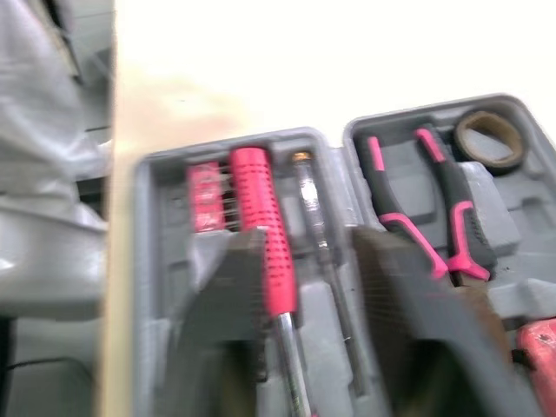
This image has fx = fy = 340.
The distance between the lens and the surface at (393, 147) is 8.3 in.
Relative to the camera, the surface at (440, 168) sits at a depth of 7.7 in.
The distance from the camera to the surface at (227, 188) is 8.0 in.
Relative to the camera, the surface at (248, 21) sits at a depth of 11.2 in.
